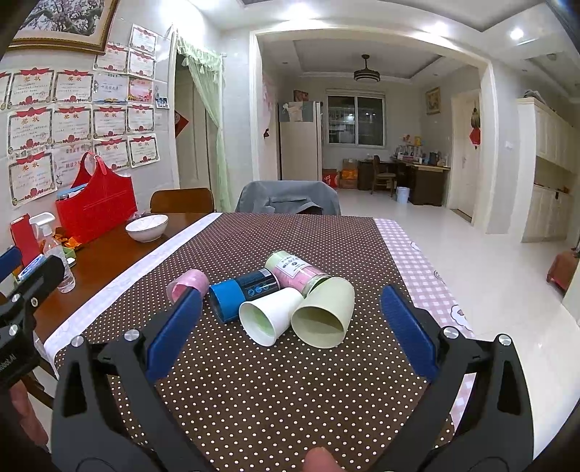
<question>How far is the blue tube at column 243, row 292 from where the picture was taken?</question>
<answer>33.6 centimeters</answer>
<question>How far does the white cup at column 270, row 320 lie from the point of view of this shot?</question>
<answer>28.1 centimeters</answer>
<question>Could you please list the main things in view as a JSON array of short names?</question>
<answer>["dotted tablecloth", "cups", "white bowl", "red bag", "spray bottle", "certificates on the wall", "picture frame", "chairs", "refrigerator", "window", "ceiling light", "curtain", "robot grippers"]</answer>
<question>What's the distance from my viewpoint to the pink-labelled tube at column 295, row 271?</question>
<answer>38.1 centimeters</answer>
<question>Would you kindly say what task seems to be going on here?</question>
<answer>Two grippers seem to be about to handle or sort the cups lying on the table.</answer>
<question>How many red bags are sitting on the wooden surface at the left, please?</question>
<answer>There is one red bag on the wooden surface at the left.</answer>
